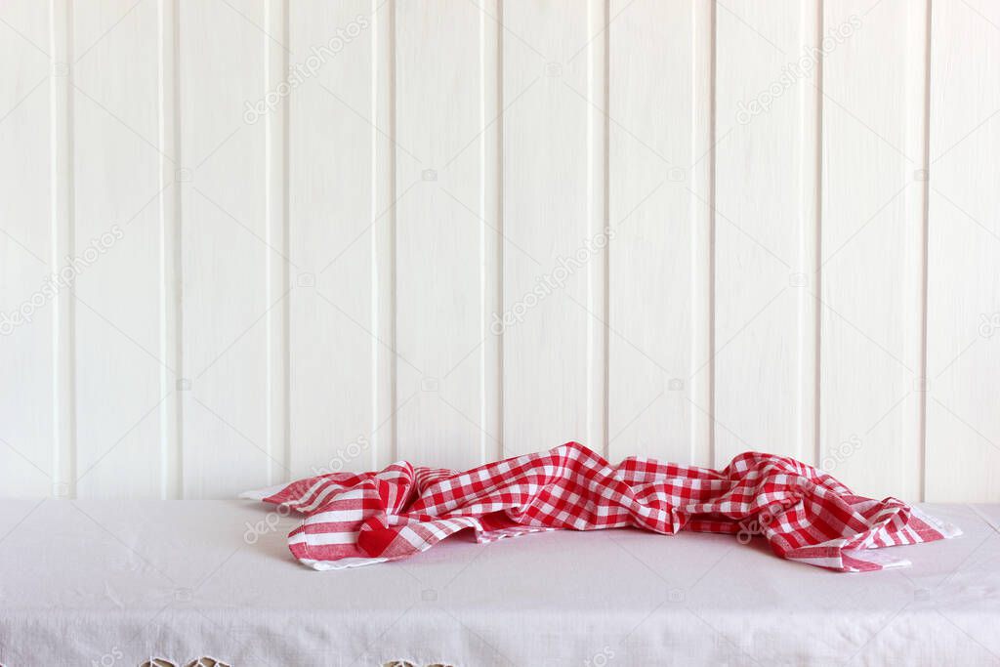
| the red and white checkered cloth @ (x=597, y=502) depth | 90.1 cm |
